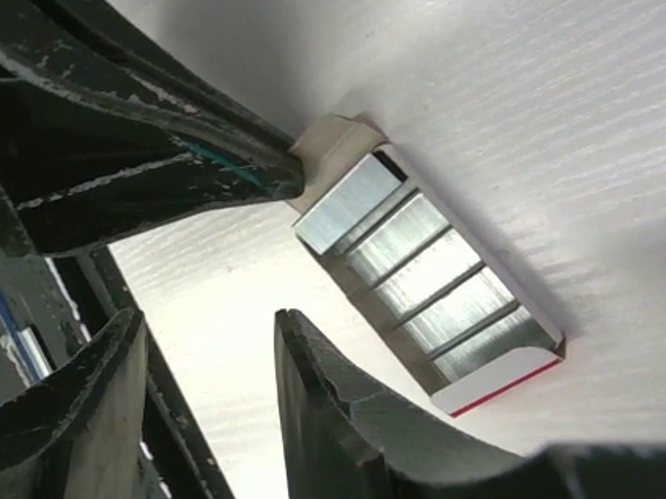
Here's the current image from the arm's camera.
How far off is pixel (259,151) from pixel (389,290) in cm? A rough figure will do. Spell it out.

six centimetres

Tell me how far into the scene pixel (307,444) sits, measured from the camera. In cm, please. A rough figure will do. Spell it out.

ten centimetres

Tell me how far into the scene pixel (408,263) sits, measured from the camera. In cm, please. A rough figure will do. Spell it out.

twenty centimetres

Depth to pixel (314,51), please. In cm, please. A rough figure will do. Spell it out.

nineteen centimetres

